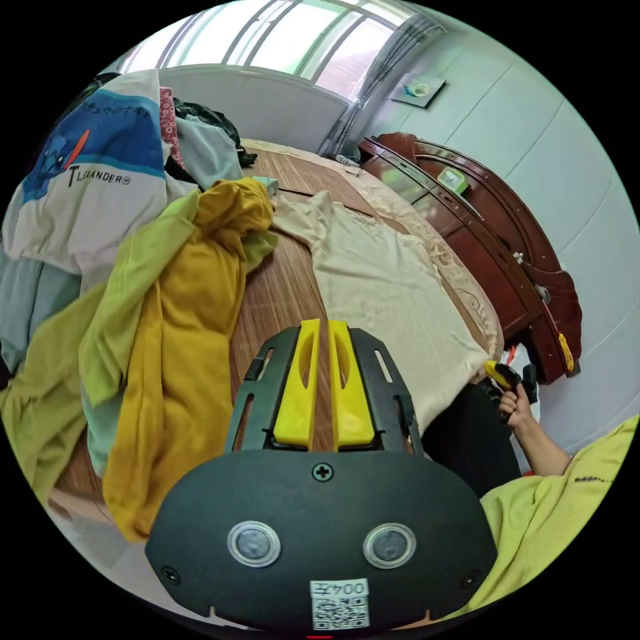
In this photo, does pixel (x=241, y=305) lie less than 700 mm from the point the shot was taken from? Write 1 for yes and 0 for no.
1
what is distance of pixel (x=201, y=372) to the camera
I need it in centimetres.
19.8 cm.
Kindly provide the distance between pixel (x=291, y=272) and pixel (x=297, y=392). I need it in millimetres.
443 mm.
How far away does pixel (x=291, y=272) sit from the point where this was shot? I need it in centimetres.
47.9 cm.
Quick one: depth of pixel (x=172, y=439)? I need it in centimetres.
12.7 cm.
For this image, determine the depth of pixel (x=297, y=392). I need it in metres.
0.077 m.
